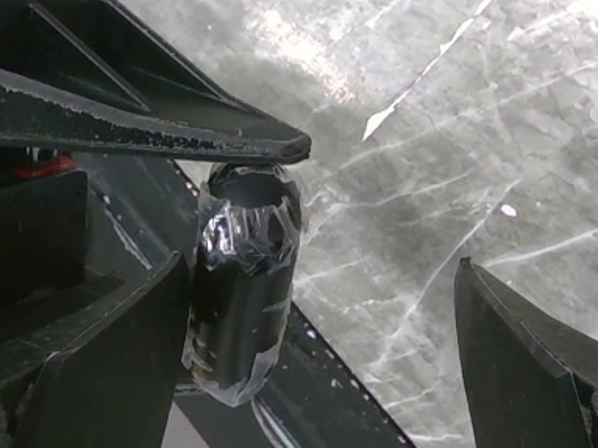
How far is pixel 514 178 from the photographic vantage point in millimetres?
311

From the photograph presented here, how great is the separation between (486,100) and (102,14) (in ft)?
0.677

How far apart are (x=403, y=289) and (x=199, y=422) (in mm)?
174

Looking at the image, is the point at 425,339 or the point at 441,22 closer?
the point at 441,22

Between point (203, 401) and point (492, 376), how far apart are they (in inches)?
13.21

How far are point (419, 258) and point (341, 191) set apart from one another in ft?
0.195

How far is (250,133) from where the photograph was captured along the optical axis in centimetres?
14.7

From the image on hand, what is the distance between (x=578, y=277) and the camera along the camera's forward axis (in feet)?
0.990

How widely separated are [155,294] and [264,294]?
0.029 m

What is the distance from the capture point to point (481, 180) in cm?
31.8

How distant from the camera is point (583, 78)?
289mm

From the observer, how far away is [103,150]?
139 mm

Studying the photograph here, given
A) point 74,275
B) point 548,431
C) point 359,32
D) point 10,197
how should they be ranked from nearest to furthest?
point 548,431
point 10,197
point 74,275
point 359,32

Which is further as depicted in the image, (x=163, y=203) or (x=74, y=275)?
(x=163, y=203)

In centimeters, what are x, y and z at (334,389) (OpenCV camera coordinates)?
(2.2, 10.0, 37.4)

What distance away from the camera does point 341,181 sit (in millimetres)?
356

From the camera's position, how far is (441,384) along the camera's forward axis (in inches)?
13.50

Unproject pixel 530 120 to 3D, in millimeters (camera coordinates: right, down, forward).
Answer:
(118, -52, 303)

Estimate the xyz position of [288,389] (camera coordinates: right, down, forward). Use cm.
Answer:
(-0.6, 10.3, 38.8)

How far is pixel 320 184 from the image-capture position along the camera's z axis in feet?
1.190

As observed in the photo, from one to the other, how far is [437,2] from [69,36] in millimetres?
220

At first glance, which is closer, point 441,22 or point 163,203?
point 441,22

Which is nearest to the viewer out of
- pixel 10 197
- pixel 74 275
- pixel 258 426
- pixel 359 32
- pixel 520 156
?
pixel 10 197
